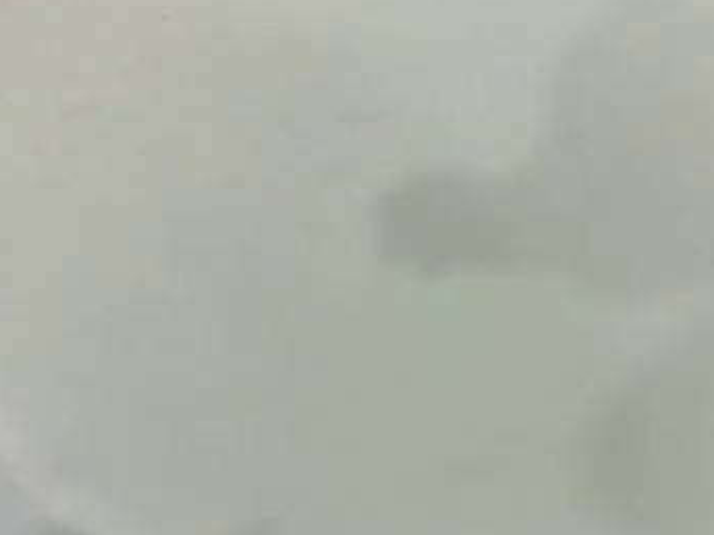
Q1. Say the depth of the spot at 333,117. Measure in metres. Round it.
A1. 0.30

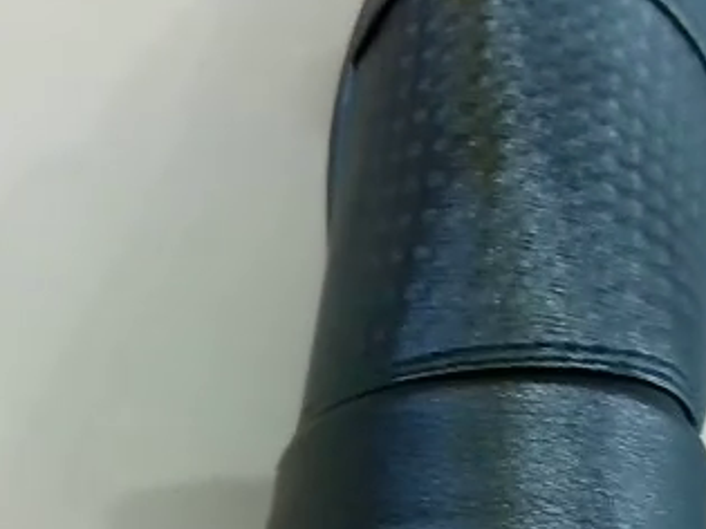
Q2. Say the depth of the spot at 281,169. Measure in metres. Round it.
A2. 0.17

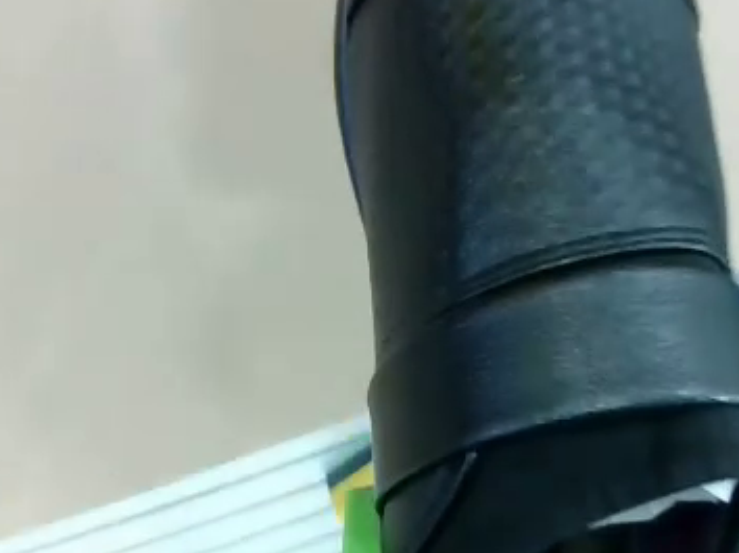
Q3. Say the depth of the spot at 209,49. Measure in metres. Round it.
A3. 0.30

